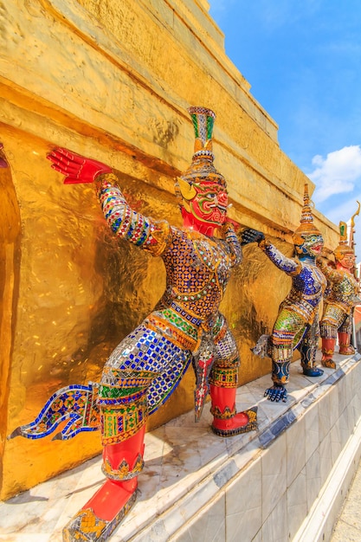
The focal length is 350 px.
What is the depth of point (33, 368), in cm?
124.3
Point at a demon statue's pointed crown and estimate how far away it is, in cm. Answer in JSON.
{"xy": [201, 154], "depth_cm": 141.1}
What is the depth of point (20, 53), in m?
1.08
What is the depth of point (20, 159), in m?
1.20
